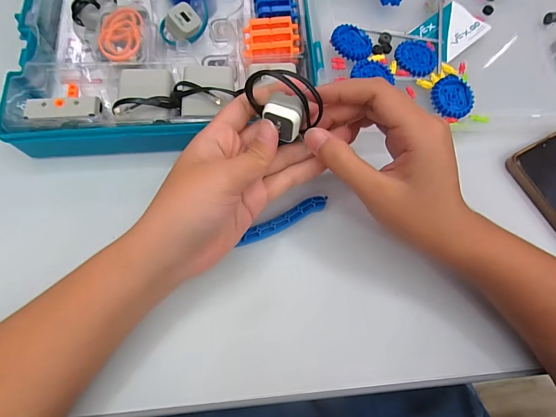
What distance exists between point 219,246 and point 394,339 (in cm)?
16.0

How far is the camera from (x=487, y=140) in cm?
30.7

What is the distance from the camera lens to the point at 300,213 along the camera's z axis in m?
0.274

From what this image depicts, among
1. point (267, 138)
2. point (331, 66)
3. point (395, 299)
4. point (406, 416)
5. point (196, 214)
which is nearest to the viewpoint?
point (196, 214)

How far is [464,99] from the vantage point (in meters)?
0.302

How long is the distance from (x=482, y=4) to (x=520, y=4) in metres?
0.045

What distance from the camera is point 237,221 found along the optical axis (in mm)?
231

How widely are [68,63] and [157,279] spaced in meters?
0.249

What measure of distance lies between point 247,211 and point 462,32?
29.1cm

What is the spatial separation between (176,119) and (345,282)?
19.3 cm

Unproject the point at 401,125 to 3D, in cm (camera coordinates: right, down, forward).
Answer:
(7.2, -4.8, 19.2)

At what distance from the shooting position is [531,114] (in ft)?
1.048

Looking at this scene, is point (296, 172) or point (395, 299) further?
point (395, 299)

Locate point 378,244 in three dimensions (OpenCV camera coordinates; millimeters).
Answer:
(83, 29, 275)

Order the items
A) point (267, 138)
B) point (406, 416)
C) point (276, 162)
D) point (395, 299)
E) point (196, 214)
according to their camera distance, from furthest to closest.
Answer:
1. point (406, 416)
2. point (395, 299)
3. point (276, 162)
4. point (267, 138)
5. point (196, 214)

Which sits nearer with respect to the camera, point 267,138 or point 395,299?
point 267,138

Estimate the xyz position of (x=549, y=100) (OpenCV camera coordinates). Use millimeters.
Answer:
(266, -106, 326)

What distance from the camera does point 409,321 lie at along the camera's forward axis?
265 mm

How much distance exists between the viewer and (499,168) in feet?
1.003

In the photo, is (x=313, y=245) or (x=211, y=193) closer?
(x=211, y=193)

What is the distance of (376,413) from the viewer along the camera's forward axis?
353 mm

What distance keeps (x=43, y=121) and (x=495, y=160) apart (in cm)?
38.8

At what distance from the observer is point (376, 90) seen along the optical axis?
0.640ft
